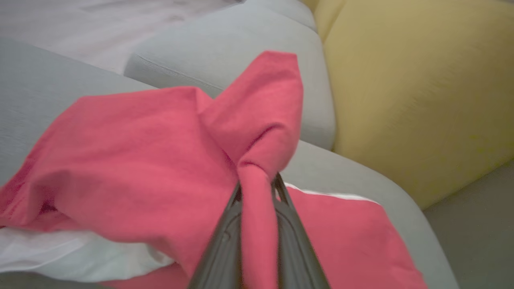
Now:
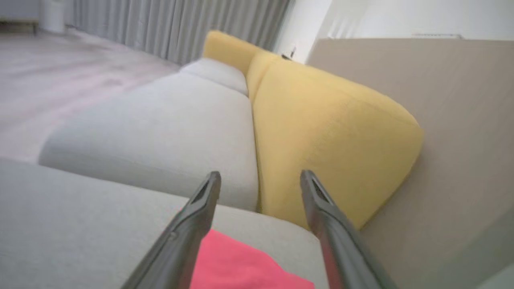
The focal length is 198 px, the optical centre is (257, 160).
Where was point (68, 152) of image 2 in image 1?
[150, 69]
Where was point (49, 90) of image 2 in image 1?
[118, 22]
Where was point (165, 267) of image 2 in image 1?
on the gripper
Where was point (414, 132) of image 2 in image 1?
out of view
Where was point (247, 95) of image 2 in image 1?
[316, 32]
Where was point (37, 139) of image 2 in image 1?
[113, 68]
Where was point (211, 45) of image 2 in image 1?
out of view
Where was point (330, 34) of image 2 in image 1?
out of view
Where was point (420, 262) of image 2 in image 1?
out of view
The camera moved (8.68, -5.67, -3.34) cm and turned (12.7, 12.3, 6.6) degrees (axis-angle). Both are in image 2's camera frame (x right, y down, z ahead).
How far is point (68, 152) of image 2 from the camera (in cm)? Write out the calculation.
Same point in image 1: (150, 69)
Lens distortion: too large to triangulate
Depth by eye ~ 43.7 cm
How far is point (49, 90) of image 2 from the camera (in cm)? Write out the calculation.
Same point in image 1: (118, 22)
Lens distortion: too large to triangulate
Depth by eye ~ 118.7 cm
